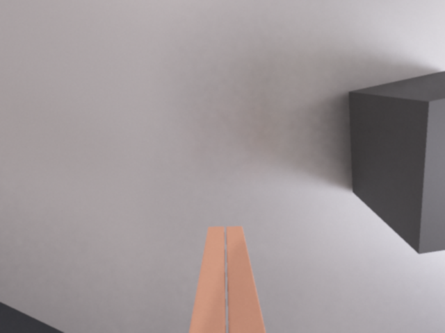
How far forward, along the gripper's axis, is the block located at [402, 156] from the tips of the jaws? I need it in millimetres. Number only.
10
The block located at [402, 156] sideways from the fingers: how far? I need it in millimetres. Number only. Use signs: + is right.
68
